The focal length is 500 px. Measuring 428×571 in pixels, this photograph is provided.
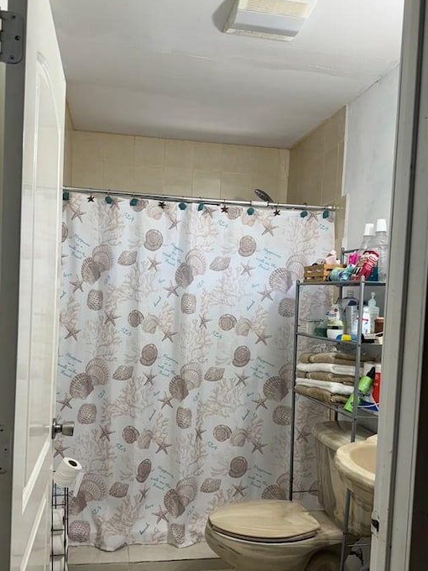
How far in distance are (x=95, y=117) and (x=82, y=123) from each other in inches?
5.3

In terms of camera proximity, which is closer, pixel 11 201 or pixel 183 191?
pixel 11 201

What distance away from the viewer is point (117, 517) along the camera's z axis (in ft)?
7.96

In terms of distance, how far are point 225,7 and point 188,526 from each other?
7.62 ft

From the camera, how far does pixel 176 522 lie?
248 centimetres

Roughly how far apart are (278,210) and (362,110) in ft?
1.93

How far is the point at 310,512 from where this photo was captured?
2.10 m

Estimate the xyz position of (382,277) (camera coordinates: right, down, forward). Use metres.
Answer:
(0.68, -0.03, 2.04)

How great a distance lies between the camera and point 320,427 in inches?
85.9

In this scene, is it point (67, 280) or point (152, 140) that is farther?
point (152, 140)

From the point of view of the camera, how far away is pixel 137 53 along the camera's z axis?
208cm

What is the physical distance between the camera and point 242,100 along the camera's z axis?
8.20ft

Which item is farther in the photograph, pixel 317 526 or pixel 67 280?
pixel 67 280

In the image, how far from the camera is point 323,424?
2227 mm

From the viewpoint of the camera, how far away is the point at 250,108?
8.51ft

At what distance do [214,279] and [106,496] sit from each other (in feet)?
4.01

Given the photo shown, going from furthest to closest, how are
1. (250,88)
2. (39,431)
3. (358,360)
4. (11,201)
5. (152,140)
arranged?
(152,140)
(250,88)
(358,360)
(39,431)
(11,201)

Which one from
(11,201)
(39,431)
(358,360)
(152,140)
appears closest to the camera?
(11,201)

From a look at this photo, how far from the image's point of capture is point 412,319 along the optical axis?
0.84m

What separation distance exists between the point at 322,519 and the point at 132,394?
1.05 m

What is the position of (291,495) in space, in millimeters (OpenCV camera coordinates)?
(383, 1038, 2411)

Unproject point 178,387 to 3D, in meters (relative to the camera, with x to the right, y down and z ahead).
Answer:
(-0.18, 0.52, 2.49)

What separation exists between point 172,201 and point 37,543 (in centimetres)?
170
